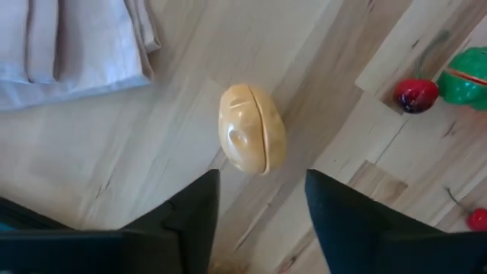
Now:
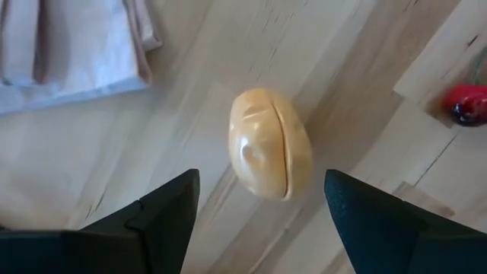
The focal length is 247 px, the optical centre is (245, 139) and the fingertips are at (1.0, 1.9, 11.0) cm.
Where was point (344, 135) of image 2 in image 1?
[315, 121]
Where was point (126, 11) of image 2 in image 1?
[131, 19]
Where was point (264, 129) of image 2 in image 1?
[247, 116]
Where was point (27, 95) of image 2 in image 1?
[46, 91]
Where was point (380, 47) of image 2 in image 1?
[343, 49]
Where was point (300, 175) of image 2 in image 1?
[277, 154]
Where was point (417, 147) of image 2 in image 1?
[375, 131]
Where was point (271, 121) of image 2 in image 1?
[252, 110]
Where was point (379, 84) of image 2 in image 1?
[342, 79]
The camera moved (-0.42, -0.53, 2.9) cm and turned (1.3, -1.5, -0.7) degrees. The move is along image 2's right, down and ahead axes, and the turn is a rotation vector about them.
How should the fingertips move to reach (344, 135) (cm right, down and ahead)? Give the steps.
Same point in image 1: (315, 121)
Lens distortion: small
Without the rotation = (315, 121) rotated by (-1.3, 1.5, 0.7) degrees = (322, 127)
Shift in x = 322 - 344 = -22 px
Pixels from centre = 322 - 245 = 77 px
Depth = (focal length * move right - pixels from centre * move ahead) / shift = (247 * (-0.42) - 77 * 2.9) / (-22) = (-103.74 - 223.3) / (-22) = -327.04 / (-22) = 14.9 cm
Right of the camera = (x - centre x) * depth / focal length = (344 - 245) * 14.9 / 247 = 6.0 cm
Down from the camera = (y - centre y) * depth / focal length = (135 - 139) * 14.9 / 247 = -0.2 cm
From the fingertips = (right, down, depth) - fingertips = (6.0, -0.2, 14.9) - (1.0, 1.9, 11.0) = (5.0, -2.1, 3.9) cm
Between the fingers? no
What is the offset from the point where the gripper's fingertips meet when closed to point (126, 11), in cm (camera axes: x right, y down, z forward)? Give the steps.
Same point in image 1: (131, 19)
Lens distortion: small
Without the rotation = (131, 19) rotated by (-1.3, 1.5, 0.7) degrees = (141, 26)
Shift in x = 141 - 126 = 15 px
Pixels from centre = 141 - 245 = -104 px
Depth = (focal length * move right - pixels from centre * move ahead) / shift = (247 * (-0.42) - (-104) * 2.9) / 15 = (-103.74 - (-301.6)) / 15 = 197.86 / 15 = 13.2 cm
Right of the camera = (x - centre x) * depth / focal length = (126 - 245) * 13.2 / 247 = -6.4 cm
Down from the camera = (y - centre y) * depth / focal length = (11 - 139) * 13.2 / 247 = -6.8 cm
From the fingertips = (right, down, depth) - fingertips = (-6.4, -6.8, 13.2) - (1.0, 1.9, 11.0) = (-7.4, -8.7, 2.2) cm
Between the fingers? no
